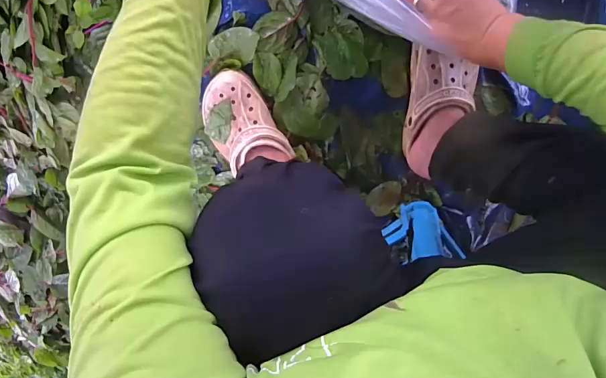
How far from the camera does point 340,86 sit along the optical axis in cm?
63.2

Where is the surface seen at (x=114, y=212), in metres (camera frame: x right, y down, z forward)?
(-0.116, 0.018, 0.236)

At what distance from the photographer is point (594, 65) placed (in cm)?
26.2

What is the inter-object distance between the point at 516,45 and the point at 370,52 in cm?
29.8

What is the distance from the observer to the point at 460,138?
0.541 metres

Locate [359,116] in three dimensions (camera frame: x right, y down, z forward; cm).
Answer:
(9.2, -11.7, 65.9)

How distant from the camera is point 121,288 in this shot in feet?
0.691

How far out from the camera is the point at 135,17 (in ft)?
0.835

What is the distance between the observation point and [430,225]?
68.5 cm

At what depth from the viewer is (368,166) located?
2.292 ft

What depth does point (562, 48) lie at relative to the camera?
292 millimetres

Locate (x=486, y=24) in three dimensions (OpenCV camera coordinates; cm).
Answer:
(19.4, -16.4, 37.3)

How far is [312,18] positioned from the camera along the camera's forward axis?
0.598 meters
